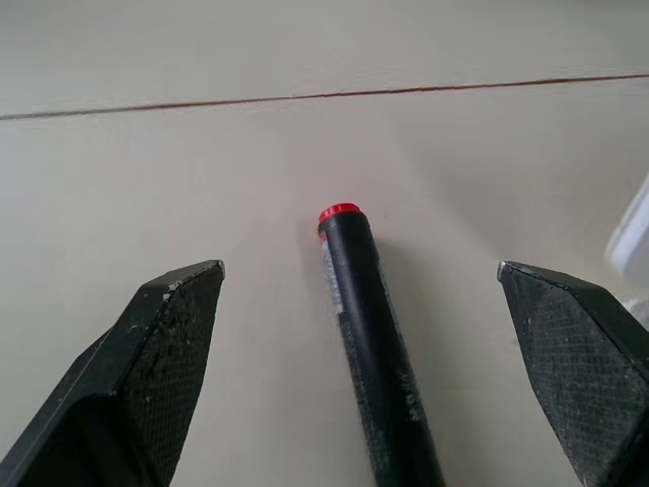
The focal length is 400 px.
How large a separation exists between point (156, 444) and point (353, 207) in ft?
0.34

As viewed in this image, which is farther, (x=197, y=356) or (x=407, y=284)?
(x=407, y=284)

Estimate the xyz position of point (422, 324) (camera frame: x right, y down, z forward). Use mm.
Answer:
(35, 29, 145)

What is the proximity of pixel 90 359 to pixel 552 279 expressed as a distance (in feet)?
0.28

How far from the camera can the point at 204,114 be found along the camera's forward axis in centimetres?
18.5

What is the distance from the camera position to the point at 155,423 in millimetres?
64

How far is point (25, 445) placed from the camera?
0.05 metres

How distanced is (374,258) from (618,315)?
3.17 inches

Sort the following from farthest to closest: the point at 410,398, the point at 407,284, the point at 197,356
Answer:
the point at 407,284 > the point at 410,398 > the point at 197,356

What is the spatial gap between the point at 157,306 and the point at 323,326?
83 millimetres

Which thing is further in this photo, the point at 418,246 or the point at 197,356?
the point at 418,246

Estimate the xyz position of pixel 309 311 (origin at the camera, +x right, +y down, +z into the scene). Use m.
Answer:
(-0.005, 0.024, 0.145)

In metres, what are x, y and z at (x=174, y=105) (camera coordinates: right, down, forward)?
(-0.069, -0.065, 0.186)

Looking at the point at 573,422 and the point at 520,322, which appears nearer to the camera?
the point at 573,422

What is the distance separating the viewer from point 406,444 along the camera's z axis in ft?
0.37

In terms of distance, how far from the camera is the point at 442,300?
15.0 cm

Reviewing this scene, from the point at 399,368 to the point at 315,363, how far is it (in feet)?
0.09

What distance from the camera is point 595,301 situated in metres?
0.07

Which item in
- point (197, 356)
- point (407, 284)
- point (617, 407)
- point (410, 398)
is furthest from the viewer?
point (407, 284)

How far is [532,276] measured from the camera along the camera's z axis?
86 millimetres

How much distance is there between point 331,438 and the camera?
0.12 meters

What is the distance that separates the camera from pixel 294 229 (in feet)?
0.52
